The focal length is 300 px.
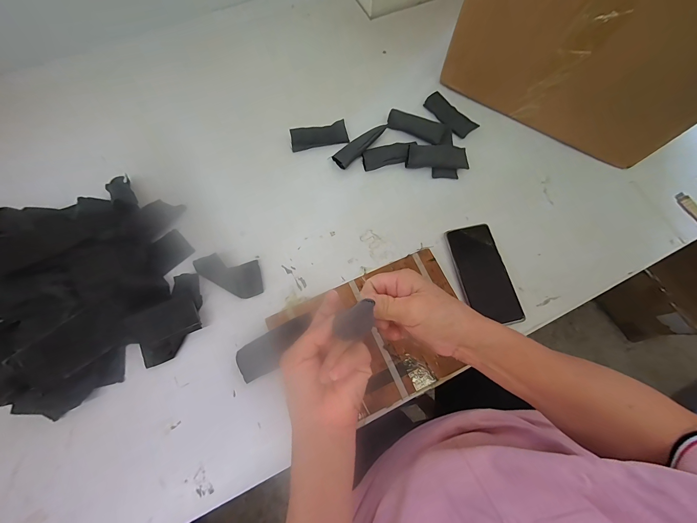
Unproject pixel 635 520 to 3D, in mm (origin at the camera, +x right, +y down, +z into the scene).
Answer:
(183, 165, 192)

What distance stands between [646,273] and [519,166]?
854 mm

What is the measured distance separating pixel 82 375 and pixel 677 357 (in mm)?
1824

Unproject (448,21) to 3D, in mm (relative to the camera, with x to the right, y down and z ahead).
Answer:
(211, -508, 637)

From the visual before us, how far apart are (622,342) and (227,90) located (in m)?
1.604

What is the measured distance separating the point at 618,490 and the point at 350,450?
189 millimetres

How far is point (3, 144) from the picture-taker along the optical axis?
570 millimetres

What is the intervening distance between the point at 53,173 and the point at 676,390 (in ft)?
6.774

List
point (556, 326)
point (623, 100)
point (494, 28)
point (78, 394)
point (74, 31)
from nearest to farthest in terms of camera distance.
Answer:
point (78, 394), point (494, 28), point (623, 100), point (74, 31), point (556, 326)

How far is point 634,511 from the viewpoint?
0.195 m

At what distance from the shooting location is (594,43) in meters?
0.413

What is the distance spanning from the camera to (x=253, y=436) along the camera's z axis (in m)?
0.404

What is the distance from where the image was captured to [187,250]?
479 millimetres

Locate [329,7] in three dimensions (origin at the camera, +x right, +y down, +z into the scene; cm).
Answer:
(-4.3, -57.7, 68.5)

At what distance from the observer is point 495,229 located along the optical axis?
485 mm

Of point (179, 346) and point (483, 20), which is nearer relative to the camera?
point (179, 346)

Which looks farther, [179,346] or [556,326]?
[556,326]

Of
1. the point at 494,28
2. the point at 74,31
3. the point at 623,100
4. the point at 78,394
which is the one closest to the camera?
the point at 78,394

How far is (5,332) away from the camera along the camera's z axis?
39.5 cm

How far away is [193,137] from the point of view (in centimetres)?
56.1

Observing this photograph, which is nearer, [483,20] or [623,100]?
[483,20]

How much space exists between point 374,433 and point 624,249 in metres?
0.521

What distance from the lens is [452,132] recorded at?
1.837ft
